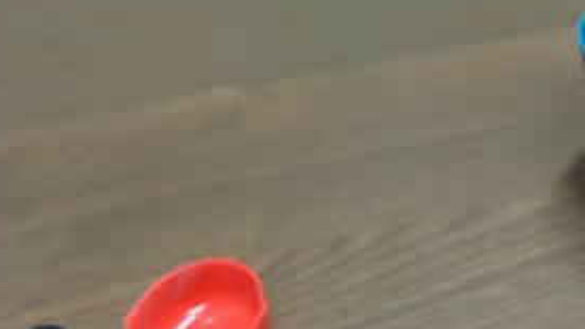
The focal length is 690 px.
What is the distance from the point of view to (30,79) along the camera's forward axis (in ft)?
2.05

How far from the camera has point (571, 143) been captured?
0.44m

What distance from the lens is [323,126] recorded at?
52.4 cm

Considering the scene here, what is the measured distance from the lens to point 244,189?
1.544 ft

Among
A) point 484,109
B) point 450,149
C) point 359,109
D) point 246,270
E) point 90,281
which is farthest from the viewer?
point 359,109

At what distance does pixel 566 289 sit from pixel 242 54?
0.37 metres

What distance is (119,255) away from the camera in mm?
438

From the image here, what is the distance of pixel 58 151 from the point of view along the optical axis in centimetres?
57.3

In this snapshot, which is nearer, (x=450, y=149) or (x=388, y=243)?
(x=388, y=243)

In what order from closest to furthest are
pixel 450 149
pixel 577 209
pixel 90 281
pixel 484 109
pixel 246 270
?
1. pixel 246 270
2. pixel 577 209
3. pixel 90 281
4. pixel 450 149
5. pixel 484 109

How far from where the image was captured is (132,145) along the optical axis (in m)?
0.56

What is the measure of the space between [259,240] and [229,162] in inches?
3.96

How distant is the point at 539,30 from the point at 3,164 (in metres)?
0.46

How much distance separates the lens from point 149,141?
1.830 feet

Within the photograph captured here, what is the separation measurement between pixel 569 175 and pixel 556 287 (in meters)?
0.10

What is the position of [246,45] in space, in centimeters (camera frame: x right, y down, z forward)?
(-3.8, -10.4, 61.4)

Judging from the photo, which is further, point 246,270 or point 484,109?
point 484,109

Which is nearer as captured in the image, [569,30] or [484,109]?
[484,109]

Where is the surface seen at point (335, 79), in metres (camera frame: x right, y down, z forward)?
(0.038, -0.073, 0.589)

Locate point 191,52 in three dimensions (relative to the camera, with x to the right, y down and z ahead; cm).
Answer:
(-8.4, -9.8, 61.6)

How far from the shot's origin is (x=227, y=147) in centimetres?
52.7

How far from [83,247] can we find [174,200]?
6.1 cm

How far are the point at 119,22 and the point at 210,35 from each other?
0.07m
